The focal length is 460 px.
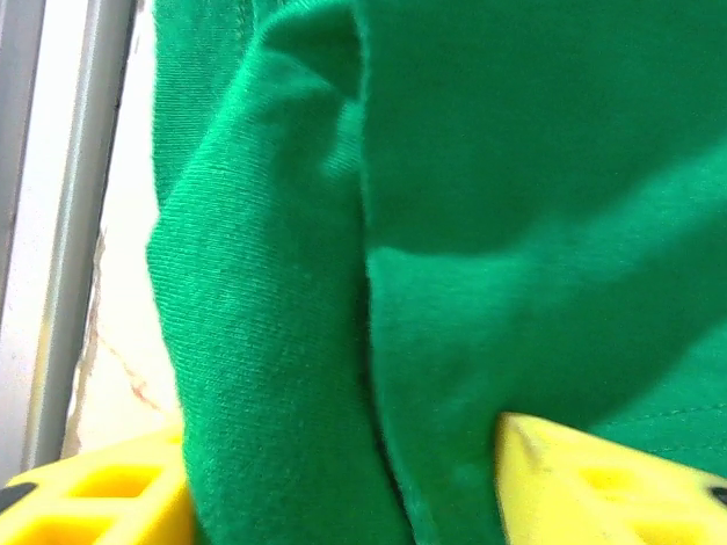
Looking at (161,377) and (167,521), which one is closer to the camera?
(167,521)

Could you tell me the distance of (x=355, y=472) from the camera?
72 millimetres

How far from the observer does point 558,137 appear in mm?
85

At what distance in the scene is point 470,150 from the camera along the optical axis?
0.083 metres

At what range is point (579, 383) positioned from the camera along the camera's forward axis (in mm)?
85

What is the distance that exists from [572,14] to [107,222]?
0.330 feet

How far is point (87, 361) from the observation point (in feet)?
0.319

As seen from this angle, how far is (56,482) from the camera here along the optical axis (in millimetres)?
64

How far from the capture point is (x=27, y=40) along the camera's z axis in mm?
96

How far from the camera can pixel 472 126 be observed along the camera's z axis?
0.272 feet

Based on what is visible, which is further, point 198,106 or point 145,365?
point 145,365

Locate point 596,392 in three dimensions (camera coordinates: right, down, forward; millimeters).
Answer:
(44, 23, 86)

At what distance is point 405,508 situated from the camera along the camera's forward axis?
0.078 metres

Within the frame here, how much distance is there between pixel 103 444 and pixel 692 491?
0.108 m

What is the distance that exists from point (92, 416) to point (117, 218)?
0.141 ft

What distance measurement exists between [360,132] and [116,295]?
0.063 m

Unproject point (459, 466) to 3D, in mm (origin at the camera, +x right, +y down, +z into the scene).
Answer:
(17, 35, 82)

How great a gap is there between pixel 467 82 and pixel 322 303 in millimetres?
48

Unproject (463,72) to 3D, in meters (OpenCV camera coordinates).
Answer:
(0.018, -0.036, 0.081)

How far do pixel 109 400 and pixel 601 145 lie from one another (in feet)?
0.370
